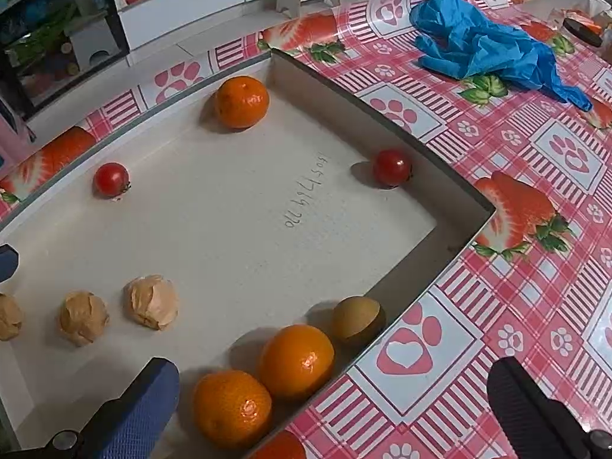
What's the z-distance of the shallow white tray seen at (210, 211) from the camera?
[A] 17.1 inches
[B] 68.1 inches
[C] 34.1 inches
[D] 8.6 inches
D
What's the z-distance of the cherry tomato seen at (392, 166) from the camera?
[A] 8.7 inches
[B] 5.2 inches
A
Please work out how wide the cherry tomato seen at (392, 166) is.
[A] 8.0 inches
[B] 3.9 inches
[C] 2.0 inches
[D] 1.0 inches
D
